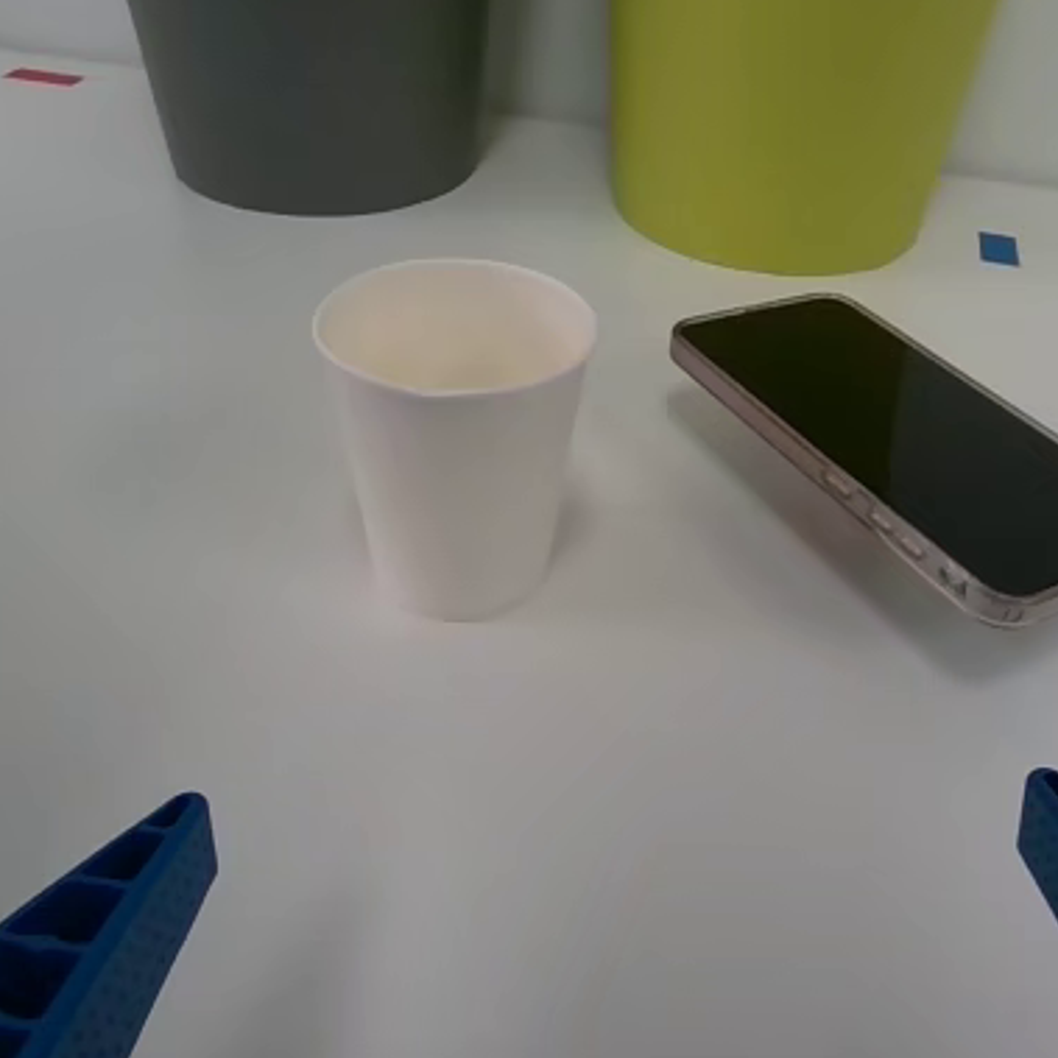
Looking at this picture, how long is the small white paper cup in centimeters? Leave out the unit. -> 10.1
Tell me if the small white paper cup would slide into a 8 centimetres opening without touching the sides. Yes or no? -> yes
Tell me the distance from the viewpoint to the small white paper cup. [centimeters] Leave out the unit. -> 26.0
What's the length of the vector from the black smartphone at column 925, row 453 to the small white paper cup at column 462, row 431 in centimeters? Leave out the unit. -> 14.7
